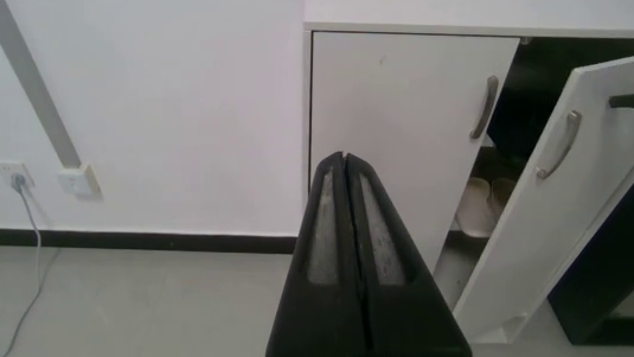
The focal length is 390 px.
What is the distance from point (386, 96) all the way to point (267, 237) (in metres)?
0.681

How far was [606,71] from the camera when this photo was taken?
0.399m

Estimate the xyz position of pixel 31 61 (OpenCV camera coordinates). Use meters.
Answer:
(-0.553, -0.227, 0.746)

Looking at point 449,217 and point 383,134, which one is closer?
point 383,134

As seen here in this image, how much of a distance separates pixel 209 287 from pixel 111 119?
0.489 meters

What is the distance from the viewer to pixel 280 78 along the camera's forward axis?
30.37 inches

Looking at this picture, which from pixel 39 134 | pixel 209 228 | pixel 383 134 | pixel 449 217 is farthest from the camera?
pixel 209 228

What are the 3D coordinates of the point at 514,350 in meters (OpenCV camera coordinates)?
(0.486, 0.422, 0.950)

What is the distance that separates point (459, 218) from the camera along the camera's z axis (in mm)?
765

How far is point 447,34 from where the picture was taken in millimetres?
444

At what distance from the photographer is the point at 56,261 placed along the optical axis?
1.075m

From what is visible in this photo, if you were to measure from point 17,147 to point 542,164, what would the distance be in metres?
1.051

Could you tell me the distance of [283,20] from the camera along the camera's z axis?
69.7 cm

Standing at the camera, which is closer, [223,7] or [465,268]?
[223,7]

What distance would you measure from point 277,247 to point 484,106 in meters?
0.736

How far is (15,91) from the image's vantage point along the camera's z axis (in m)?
0.794

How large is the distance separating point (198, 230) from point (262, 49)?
0.559m

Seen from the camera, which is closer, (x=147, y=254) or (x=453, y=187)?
(x=453, y=187)

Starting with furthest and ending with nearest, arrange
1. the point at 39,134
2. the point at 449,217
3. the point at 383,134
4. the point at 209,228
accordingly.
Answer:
the point at 209,228 > the point at 39,134 > the point at 449,217 > the point at 383,134

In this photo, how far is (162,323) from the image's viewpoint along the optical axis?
960mm

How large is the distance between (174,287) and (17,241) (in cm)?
49.3

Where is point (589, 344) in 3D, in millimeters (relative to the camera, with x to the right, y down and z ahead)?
(679, 413, 962)

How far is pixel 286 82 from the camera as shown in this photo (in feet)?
2.543
